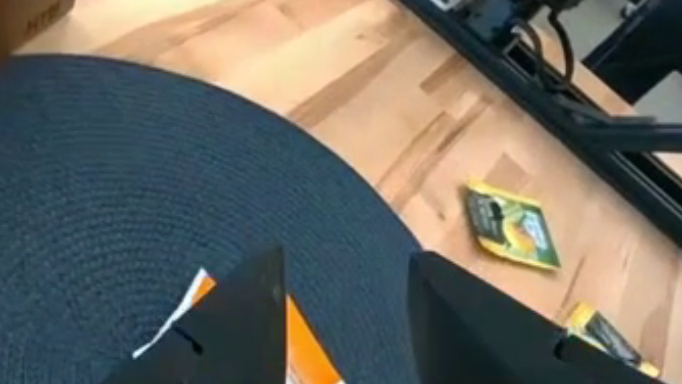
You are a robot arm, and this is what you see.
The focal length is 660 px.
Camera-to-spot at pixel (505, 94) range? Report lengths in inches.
24 inches.
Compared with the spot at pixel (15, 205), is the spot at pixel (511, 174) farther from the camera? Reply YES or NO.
YES.
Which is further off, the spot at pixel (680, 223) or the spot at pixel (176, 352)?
The spot at pixel (680, 223).
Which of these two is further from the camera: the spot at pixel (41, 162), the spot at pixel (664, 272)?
The spot at pixel (664, 272).
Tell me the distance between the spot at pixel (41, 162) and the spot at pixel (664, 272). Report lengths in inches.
19 inches.
